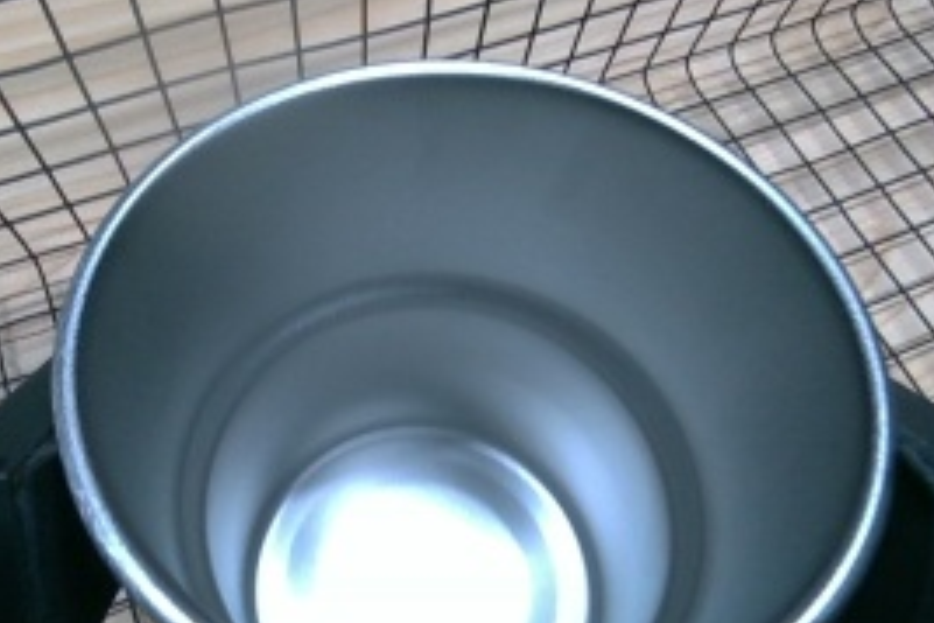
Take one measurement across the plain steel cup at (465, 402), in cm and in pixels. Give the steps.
Real size ≈ 7.0 cm
Opposite edges: (57, 402), (883, 402)
Apparent size = 883 - 57 = 826 px
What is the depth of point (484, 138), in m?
0.089
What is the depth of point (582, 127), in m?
0.086
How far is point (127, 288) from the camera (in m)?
0.074
